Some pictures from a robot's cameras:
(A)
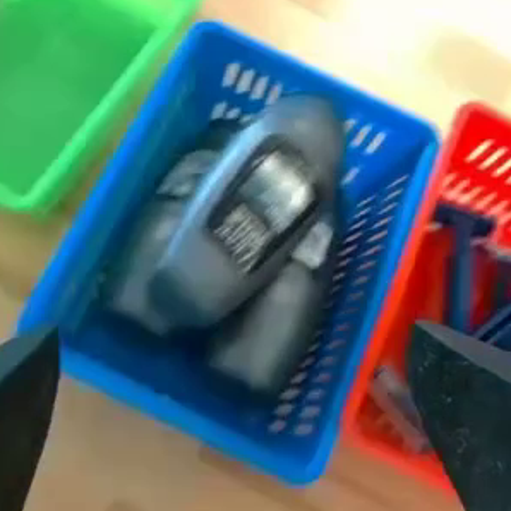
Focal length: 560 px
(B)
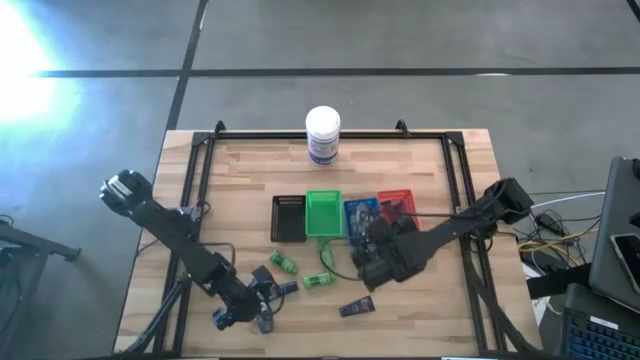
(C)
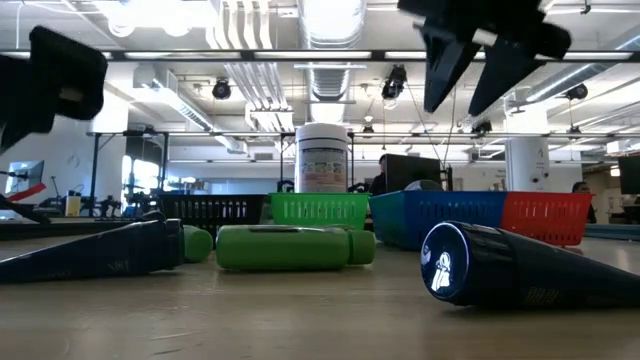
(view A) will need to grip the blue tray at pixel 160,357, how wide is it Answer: Around 108 mm.
